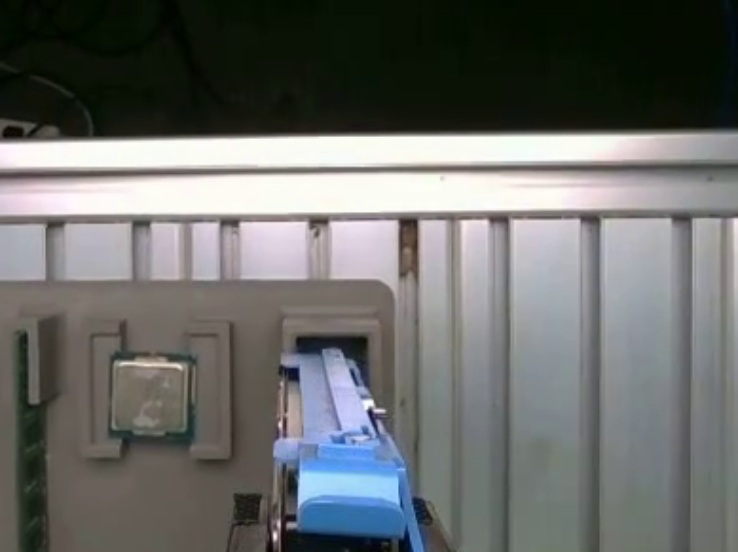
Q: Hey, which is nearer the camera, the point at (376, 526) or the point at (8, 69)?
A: The point at (376, 526).
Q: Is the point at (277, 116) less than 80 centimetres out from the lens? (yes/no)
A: No.
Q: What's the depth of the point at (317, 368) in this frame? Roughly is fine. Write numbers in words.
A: Twenty-three centimetres.
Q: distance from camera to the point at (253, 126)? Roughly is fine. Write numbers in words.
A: One hundred sixteen centimetres.
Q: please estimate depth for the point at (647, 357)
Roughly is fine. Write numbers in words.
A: Thirty-five centimetres.
